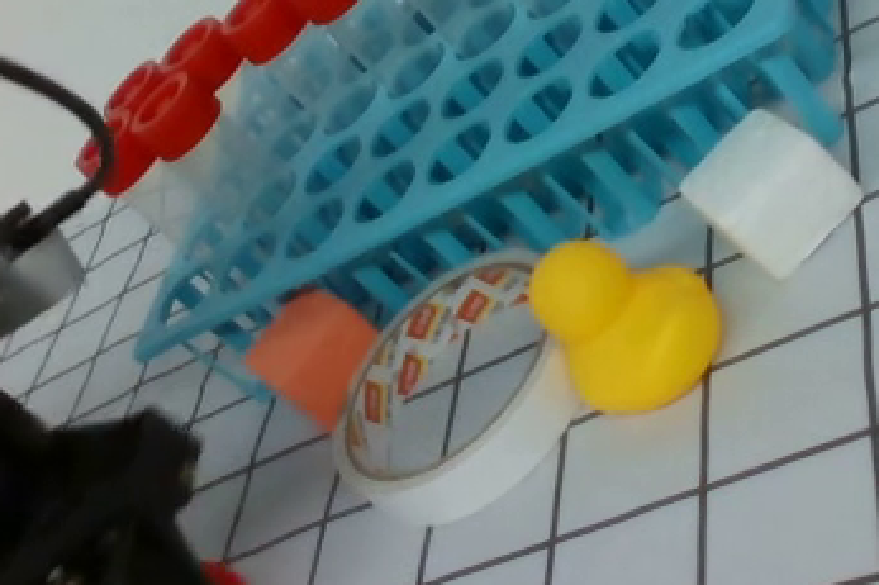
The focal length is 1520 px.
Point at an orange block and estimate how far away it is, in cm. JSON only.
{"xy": [320, 338], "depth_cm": 47.0}
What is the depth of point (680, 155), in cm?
44.0
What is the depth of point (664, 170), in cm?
44.4
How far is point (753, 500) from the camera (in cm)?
35.5
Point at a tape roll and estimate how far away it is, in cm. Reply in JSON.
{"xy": [472, 477], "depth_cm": 41.0}
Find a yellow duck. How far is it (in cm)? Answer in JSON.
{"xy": [639, 335], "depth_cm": 38.7}
